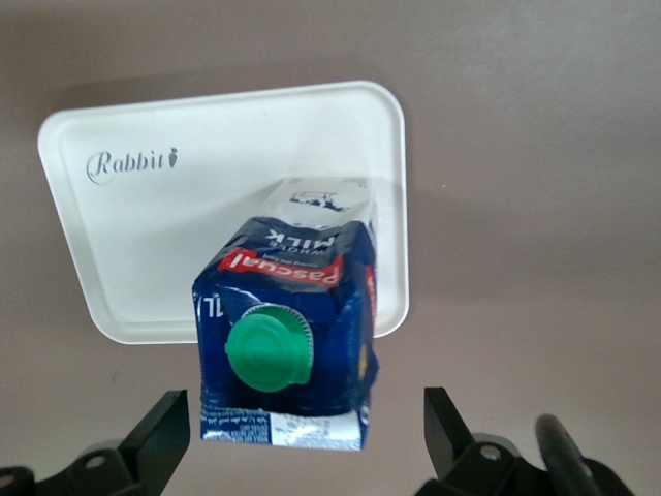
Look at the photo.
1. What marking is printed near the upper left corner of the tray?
It has the word "Rabbit" in decorative dark lettering with a small emblem at the end.
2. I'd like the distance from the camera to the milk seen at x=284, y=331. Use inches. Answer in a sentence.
The camera is separated from the milk seen at x=284, y=331 by 5.8 inches.
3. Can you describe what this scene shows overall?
A carton with a screw cap lies partly over a white rectangular tray on a plain greyish-brown surface. The carton is mostly dark blue with red and white details. Two black gripper fingers reach in from the bottom corners of the view.
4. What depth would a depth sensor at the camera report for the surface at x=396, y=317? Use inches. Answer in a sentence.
The range from the camera to the surface at x=396, y=317 is 14.3 inches.
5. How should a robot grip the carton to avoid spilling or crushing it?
Gently, by its sides, keeping the cap closed.
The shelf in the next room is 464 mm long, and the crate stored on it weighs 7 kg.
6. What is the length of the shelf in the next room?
464 mm
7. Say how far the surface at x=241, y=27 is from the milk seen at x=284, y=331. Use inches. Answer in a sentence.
Going straight from the surface at x=241, y=27 to the milk seen at x=284, y=331 covers 10.2 inches.
